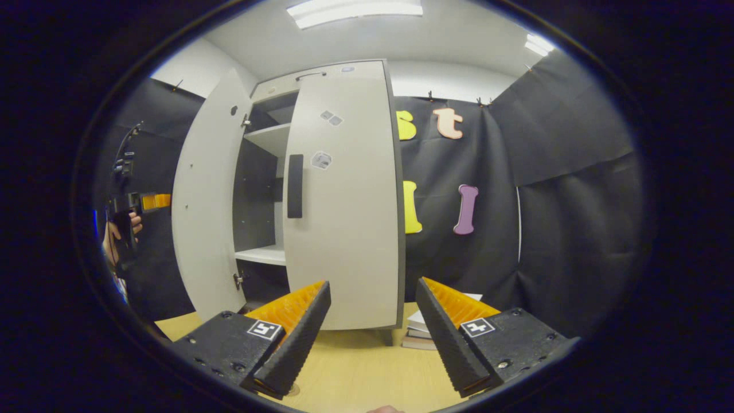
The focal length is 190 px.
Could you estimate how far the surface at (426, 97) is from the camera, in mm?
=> 947mm
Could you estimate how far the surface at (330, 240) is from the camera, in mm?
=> 381mm
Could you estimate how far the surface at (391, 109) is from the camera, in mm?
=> 406mm
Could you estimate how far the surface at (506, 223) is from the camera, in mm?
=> 821mm
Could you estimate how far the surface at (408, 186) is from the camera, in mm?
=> 901mm
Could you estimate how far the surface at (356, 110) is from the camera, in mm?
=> 405mm
